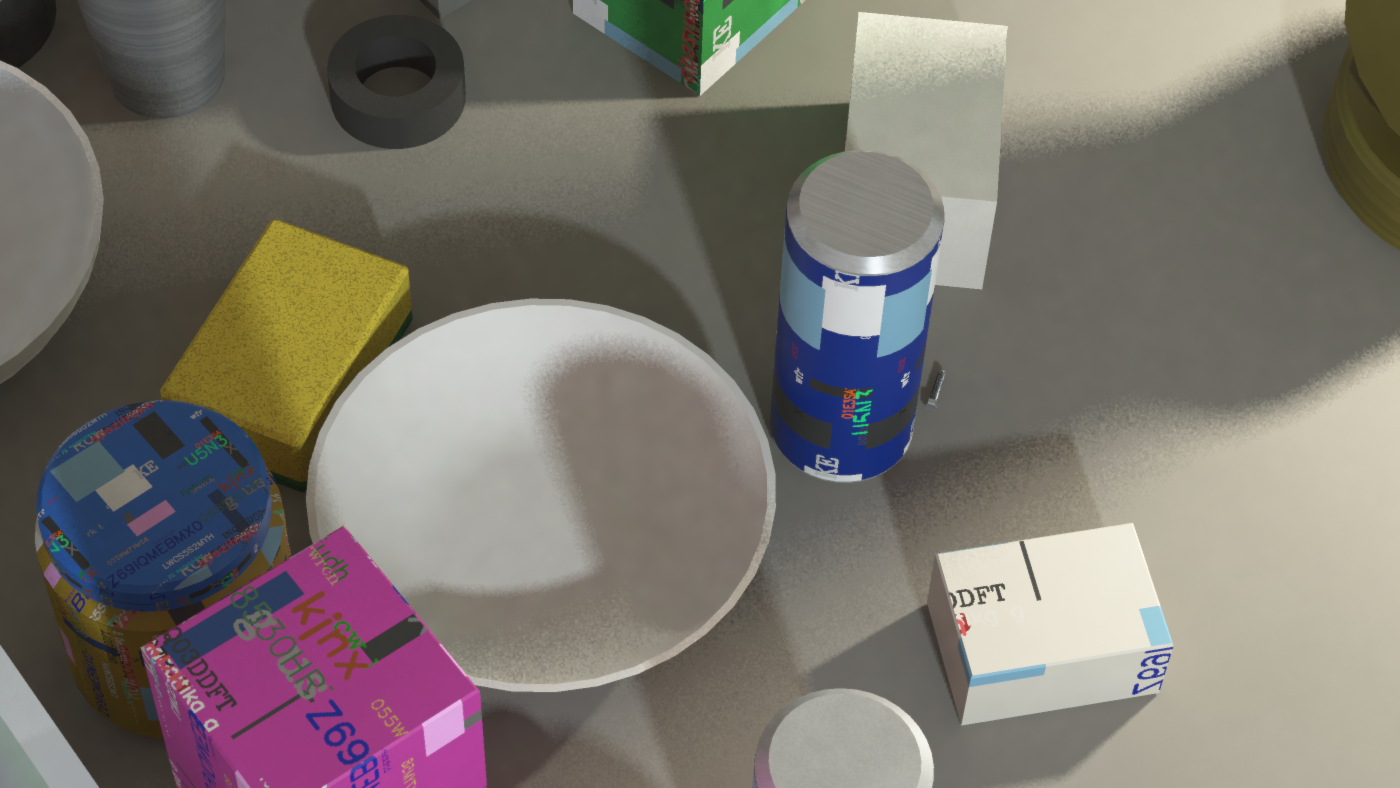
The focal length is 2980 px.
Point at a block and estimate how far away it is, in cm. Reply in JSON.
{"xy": [936, 120], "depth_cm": 112.3}
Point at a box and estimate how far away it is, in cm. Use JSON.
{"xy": [1048, 623], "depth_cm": 102.1}
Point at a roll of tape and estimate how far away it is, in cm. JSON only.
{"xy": [396, 112], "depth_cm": 116.4}
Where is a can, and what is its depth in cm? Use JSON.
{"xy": [854, 313], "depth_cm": 100.3}
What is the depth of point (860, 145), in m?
1.11
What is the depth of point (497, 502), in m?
1.08
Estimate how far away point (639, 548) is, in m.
1.07
